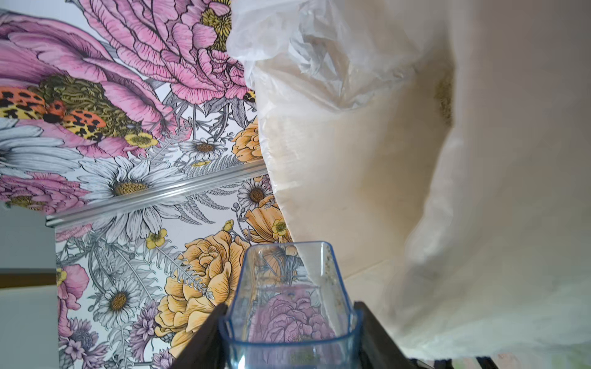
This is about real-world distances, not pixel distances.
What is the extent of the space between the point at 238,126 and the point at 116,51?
26.9 cm

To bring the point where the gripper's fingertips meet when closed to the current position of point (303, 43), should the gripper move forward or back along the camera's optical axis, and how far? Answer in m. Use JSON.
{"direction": "forward", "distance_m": 0.090}

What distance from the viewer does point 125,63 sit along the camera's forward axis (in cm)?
33.8

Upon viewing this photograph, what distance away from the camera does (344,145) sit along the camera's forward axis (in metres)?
0.286

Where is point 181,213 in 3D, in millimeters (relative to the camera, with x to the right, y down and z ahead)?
(-364, 64, 691)

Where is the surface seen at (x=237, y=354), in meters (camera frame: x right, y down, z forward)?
(-0.018, 0.051, 0.071)

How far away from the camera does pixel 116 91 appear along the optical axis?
1.224ft

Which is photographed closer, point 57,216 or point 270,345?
point 270,345

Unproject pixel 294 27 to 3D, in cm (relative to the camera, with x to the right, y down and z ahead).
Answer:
(0.4, -13.1, 17.5)

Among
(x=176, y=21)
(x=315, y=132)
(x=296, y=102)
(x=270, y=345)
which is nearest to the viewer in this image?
(x=270, y=345)

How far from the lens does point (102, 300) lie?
0.592 metres

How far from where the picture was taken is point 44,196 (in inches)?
22.11

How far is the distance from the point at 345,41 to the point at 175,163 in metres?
0.575

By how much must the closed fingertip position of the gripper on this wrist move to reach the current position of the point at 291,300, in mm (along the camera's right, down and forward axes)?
(0, 4, 18)

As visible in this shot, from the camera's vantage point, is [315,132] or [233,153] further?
[233,153]

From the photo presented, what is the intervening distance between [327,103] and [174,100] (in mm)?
342

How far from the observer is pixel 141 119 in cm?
44.2

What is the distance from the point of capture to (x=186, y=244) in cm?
66.2

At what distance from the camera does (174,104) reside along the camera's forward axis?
0.432m

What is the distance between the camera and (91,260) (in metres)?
0.624

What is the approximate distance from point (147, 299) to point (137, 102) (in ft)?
1.674

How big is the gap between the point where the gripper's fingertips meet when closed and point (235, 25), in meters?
0.206

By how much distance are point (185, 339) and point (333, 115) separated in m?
0.671

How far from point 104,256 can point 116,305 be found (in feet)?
0.474

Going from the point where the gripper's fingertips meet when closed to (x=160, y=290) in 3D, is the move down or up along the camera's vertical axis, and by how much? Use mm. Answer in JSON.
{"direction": "down", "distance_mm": 219}

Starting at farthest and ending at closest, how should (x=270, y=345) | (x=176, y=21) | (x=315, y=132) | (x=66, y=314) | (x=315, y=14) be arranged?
(x=66, y=314) → (x=176, y=21) → (x=315, y=132) → (x=315, y=14) → (x=270, y=345)

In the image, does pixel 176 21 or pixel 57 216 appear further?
pixel 57 216
